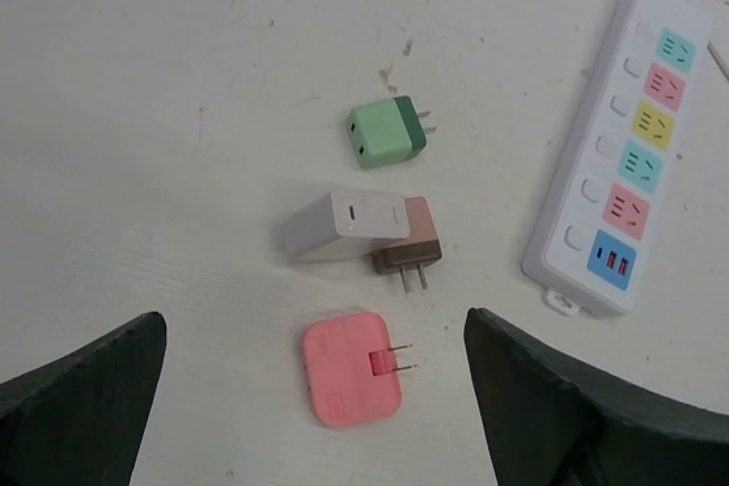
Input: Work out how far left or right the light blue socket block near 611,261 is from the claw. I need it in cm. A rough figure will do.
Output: right 20cm
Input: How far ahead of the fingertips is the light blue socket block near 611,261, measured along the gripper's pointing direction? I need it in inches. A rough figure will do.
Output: approx. 6in
